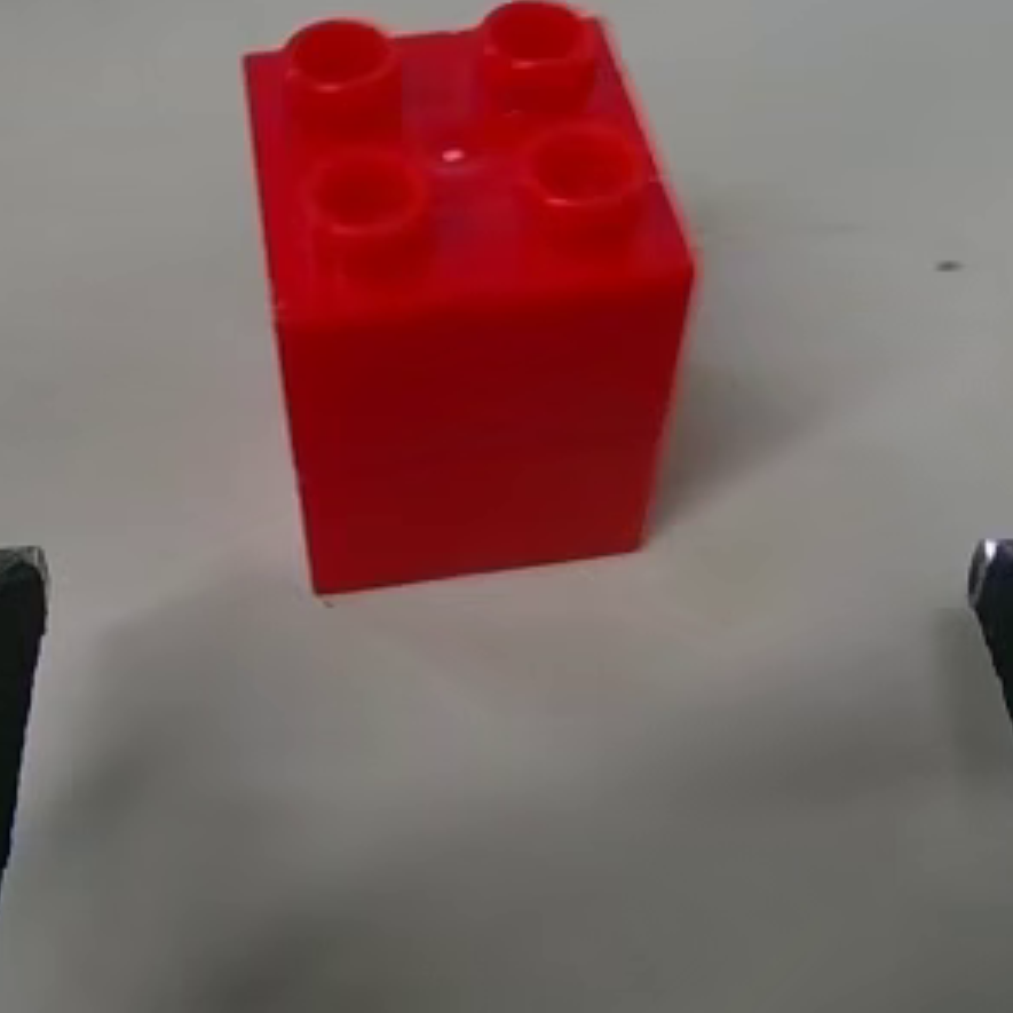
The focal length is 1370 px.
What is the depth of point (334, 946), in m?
0.10
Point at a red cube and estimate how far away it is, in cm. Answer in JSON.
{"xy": [472, 290], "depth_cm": 9.7}
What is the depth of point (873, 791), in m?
0.11
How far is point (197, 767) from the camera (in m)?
0.11
